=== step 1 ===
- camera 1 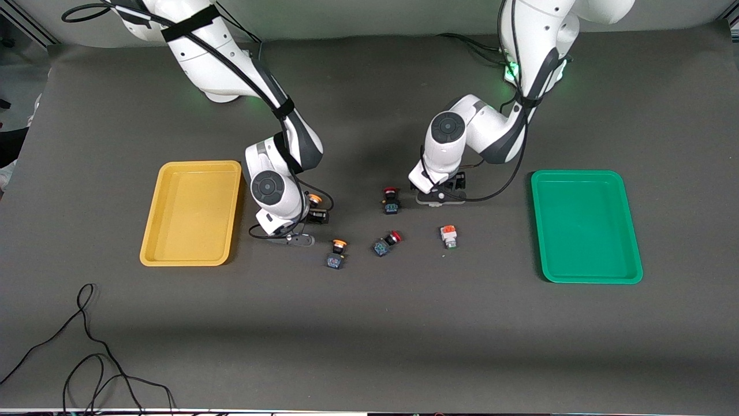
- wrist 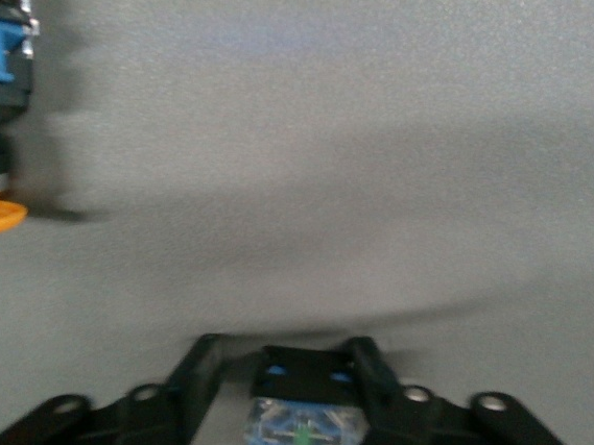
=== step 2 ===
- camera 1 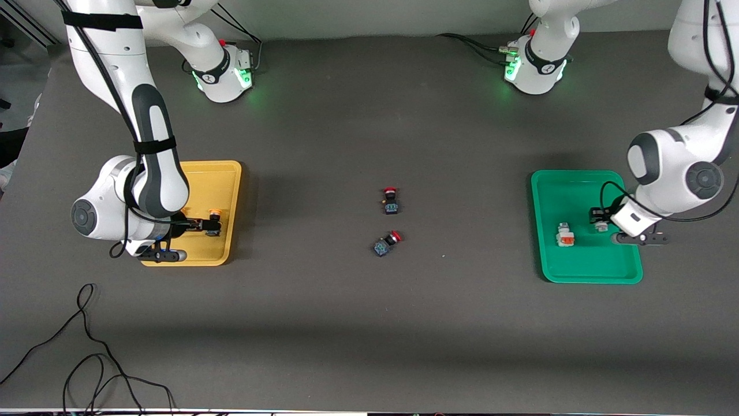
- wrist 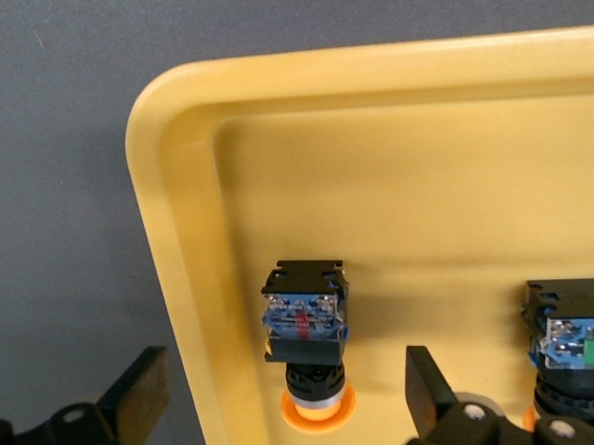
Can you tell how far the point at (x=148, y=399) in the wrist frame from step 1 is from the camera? 112mm
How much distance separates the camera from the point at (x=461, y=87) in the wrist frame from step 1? 122mm
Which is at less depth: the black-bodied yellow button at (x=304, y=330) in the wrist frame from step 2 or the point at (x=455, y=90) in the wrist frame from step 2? the point at (x=455, y=90) in the wrist frame from step 2
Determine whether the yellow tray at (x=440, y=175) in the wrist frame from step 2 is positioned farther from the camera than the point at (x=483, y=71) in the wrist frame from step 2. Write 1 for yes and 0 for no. 1
